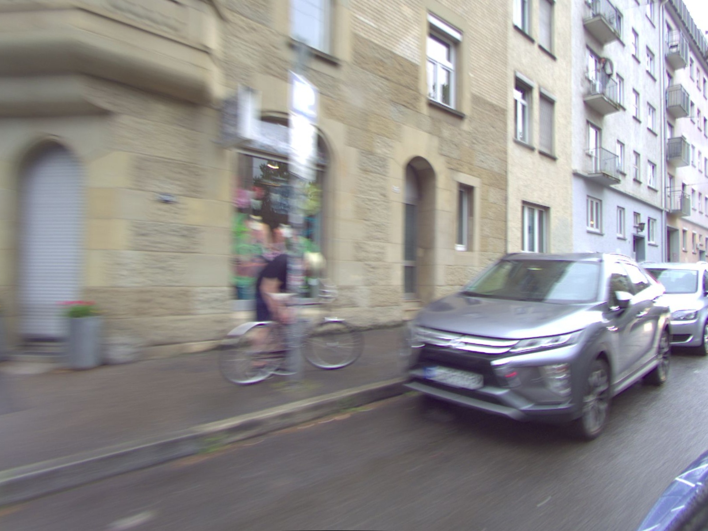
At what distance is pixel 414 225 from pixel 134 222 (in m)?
6.53

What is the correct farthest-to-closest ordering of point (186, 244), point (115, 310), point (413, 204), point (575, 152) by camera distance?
point (575, 152) → point (413, 204) → point (186, 244) → point (115, 310)

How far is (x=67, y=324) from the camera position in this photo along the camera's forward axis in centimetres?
507

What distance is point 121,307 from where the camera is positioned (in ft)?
18.0

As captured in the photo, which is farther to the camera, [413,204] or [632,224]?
[632,224]

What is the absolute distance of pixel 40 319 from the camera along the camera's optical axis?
19.0 feet

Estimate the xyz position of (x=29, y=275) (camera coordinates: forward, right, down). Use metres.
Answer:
(5.82, -4.42, 0.13)

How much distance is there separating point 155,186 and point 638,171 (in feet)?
71.7

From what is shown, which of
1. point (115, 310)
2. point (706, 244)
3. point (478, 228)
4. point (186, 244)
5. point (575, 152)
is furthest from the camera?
point (706, 244)

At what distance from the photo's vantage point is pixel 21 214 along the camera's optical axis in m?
5.80

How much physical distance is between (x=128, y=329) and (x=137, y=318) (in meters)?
0.18

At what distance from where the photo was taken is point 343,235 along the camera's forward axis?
26.7 ft

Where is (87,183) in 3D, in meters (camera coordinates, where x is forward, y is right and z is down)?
(5.52, -3.43, -1.01)

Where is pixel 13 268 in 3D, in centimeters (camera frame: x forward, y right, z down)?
(569, -454, 4)

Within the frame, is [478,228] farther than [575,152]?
No

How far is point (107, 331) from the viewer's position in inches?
214

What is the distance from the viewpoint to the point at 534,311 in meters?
3.95

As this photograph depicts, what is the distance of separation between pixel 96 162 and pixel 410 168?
22.1 feet

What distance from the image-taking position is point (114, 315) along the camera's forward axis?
5.44 meters

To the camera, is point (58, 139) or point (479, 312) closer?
point (479, 312)

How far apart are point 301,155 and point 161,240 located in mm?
2485

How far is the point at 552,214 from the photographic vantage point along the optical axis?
14295mm

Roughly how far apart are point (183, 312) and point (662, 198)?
25131 millimetres
